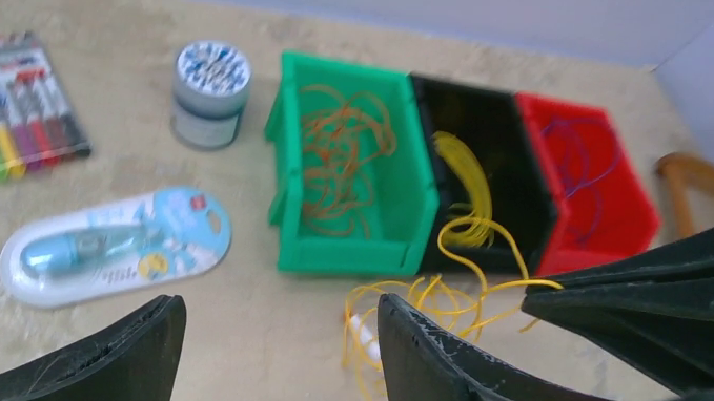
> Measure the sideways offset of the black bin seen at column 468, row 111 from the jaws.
The arm's lateral step to align the jaws with the black bin seen at column 468, row 111 is 6.9 in right.
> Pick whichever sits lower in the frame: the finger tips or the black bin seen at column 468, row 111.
In the frame, the finger tips appear lower than the black bin seen at column 468, row 111.
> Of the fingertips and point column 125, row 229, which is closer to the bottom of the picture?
The fingertips are nearer the bottom of the picture than point column 125, row 229.
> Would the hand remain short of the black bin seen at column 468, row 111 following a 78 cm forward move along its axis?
no
